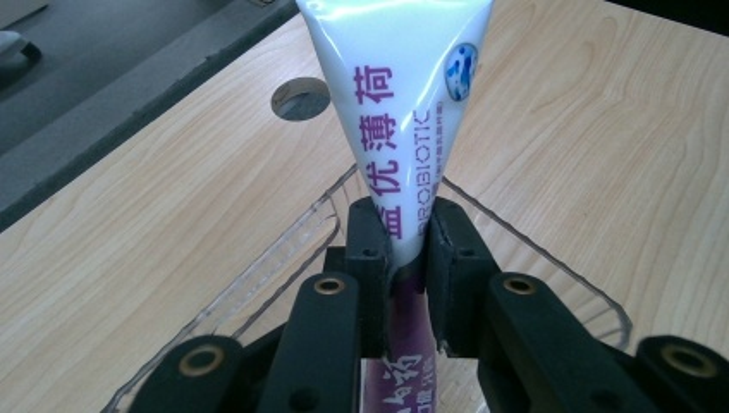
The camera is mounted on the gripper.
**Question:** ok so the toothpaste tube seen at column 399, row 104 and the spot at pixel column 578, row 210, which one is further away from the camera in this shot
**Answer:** spot at pixel column 578, row 210

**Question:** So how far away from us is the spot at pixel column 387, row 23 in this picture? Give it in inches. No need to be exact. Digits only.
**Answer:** 3

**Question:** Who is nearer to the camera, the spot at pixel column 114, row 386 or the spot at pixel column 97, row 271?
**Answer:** spot at pixel column 114, row 386

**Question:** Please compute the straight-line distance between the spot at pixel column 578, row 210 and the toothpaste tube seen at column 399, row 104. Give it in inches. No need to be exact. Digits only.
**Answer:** 8

